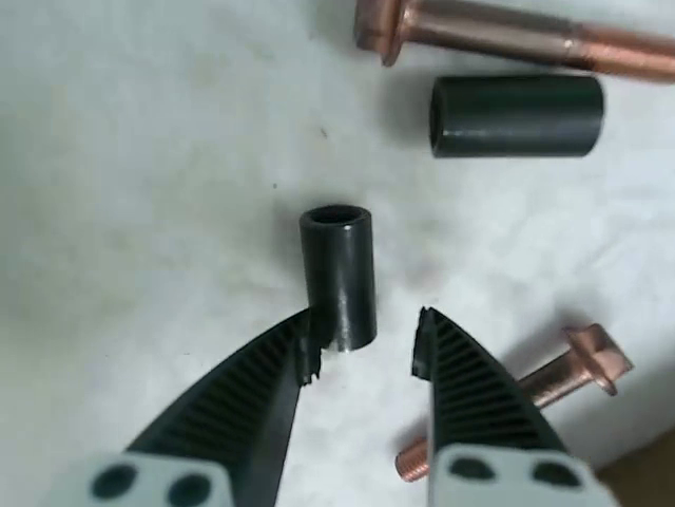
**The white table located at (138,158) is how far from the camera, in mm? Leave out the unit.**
110

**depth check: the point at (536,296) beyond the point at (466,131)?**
yep

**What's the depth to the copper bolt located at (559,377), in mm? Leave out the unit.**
123

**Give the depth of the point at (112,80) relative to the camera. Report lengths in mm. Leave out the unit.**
104

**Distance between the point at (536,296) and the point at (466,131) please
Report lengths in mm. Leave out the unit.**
52

